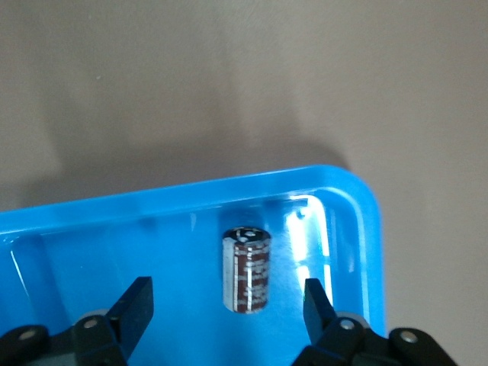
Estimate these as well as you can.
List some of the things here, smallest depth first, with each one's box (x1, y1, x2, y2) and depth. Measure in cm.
- brown cylindrical capacitor: [223, 226, 271, 314], 17.0 cm
- blue plastic tray: [0, 166, 385, 366], 20.2 cm

